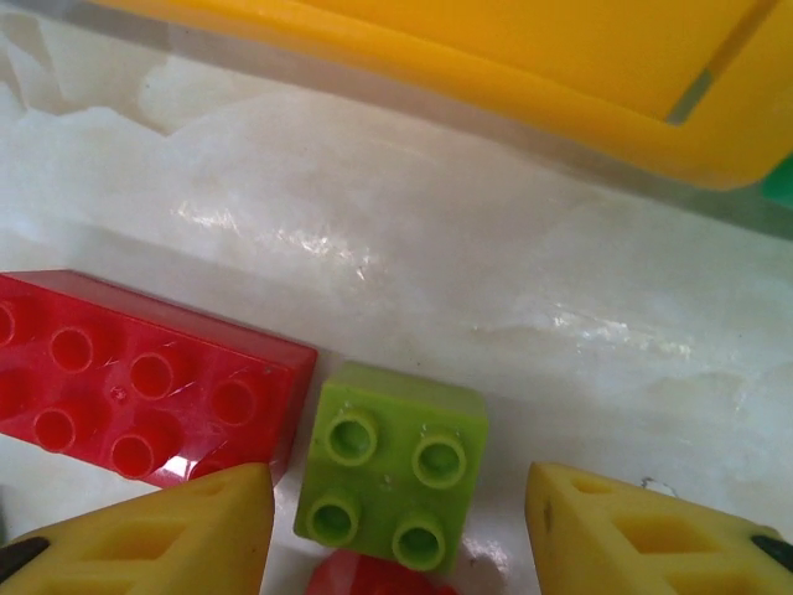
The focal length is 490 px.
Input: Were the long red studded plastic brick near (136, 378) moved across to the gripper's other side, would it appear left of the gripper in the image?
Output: no
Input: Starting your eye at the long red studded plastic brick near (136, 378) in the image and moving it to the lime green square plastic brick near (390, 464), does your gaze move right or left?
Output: right
